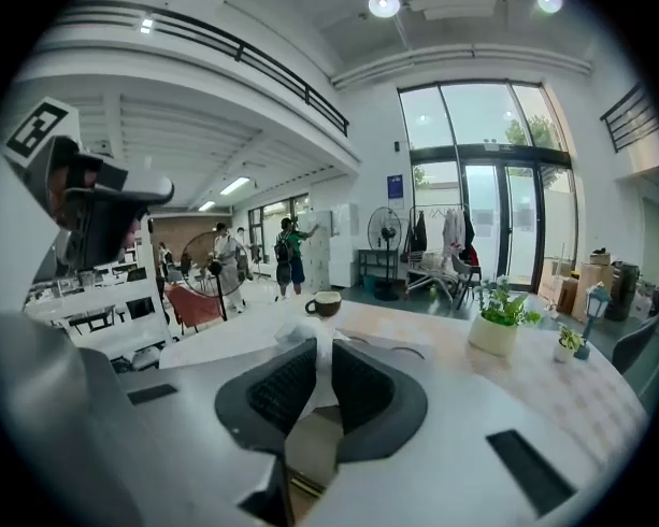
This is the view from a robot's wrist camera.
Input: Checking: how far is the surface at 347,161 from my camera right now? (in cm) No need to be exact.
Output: Depth: 293 cm.
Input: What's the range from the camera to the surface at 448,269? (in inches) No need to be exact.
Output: That's 93 in.
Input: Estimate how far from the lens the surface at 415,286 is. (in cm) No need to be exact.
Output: Close to 243 cm.
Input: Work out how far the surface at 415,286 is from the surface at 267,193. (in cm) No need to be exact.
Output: My estimate is 517 cm.
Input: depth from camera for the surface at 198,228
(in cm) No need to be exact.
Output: 520 cm, roughly.
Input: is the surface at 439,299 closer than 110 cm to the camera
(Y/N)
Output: N
